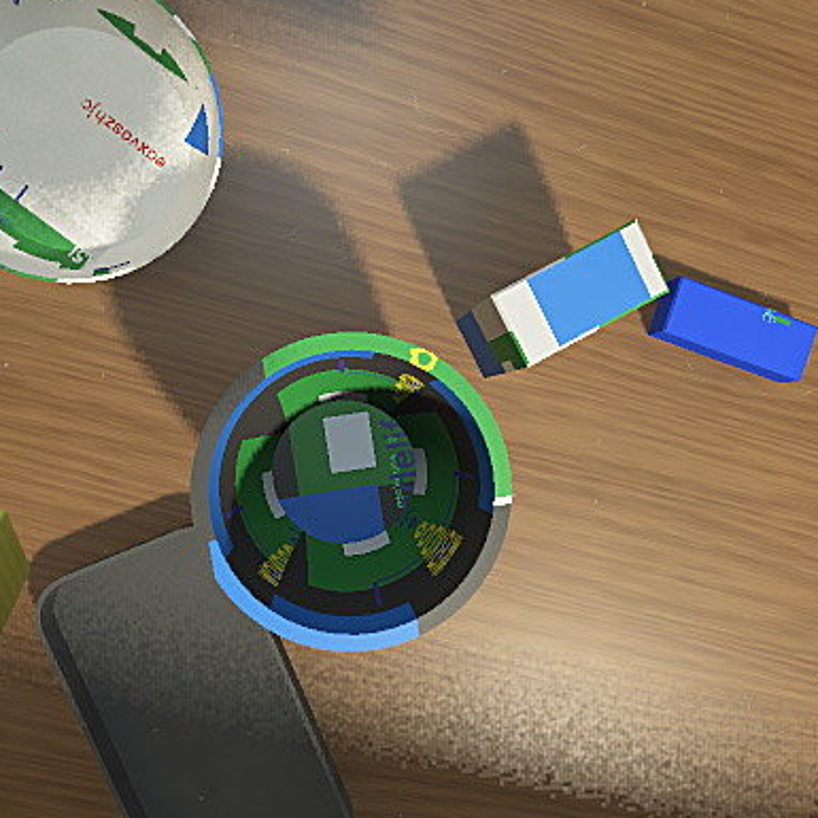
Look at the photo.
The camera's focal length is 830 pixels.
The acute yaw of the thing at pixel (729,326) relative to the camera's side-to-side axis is 18°.
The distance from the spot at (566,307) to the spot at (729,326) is 82 mm.
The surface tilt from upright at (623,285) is 90°.
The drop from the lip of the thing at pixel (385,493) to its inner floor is 78 mm.
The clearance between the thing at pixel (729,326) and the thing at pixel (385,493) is 82 mm.
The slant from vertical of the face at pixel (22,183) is 90°.
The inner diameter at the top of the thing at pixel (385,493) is 64 mm.
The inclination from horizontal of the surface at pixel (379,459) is 0°.
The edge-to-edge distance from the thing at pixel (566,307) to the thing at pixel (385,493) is 20 mm.
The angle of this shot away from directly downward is 6°.
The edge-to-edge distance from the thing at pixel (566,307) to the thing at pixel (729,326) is 18 mm.
